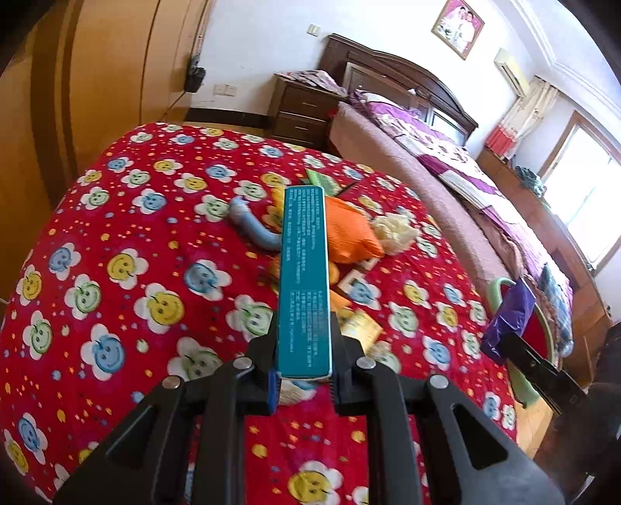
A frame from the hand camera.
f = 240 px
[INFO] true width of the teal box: 0.019 metres
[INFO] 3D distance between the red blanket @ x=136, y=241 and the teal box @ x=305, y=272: 0.175 metres
